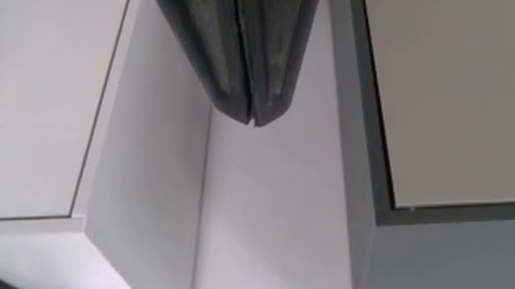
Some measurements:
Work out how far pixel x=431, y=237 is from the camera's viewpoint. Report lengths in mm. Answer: ~325 millimetres
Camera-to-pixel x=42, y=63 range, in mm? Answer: ~390 millimetres
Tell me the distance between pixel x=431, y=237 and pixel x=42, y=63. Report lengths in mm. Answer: ~292 millimetres
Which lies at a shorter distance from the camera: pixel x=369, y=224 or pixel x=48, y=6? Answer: pixel x=369, y=224
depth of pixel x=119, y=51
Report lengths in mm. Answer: ~388 millimetres
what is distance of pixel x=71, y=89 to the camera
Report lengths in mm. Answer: ~373 millimetres
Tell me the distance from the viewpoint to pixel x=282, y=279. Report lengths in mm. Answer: ~556 millimetres
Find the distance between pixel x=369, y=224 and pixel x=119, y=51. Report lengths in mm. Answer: ~212 millimetres
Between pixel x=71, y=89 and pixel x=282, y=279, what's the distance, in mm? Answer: ~295 millimetres
